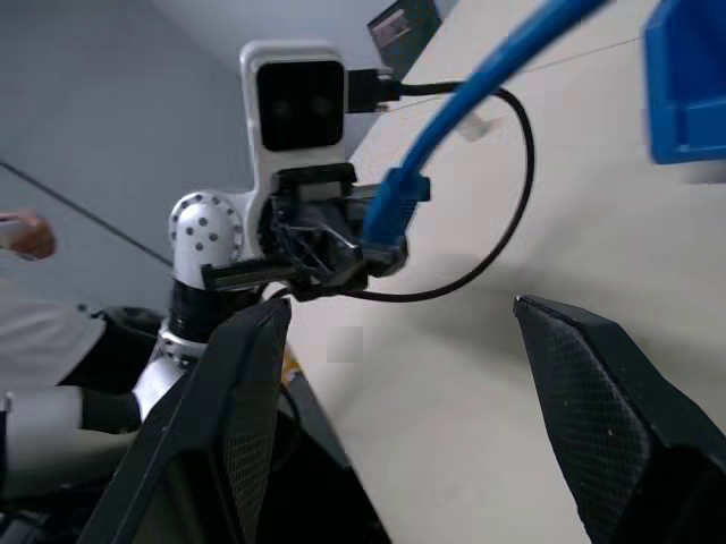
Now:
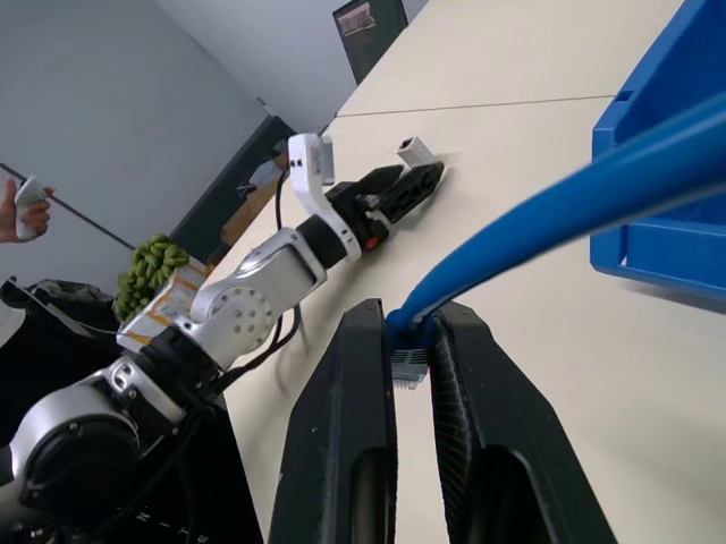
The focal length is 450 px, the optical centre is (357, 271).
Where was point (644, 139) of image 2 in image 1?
on the gripper
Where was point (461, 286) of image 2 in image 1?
on the gripper
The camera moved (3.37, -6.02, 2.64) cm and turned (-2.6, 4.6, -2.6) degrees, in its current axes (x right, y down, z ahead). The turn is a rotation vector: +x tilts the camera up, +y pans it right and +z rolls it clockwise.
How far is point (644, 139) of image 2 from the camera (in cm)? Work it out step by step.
Same point in image 1: it moves with the camera, so can't triangulate
Depth by eye ~ 4.3 cm
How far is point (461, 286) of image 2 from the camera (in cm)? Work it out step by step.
Same point in image 1: it moves with the camera, so can't triangulate
Depth by eye ~ 6.4 cm
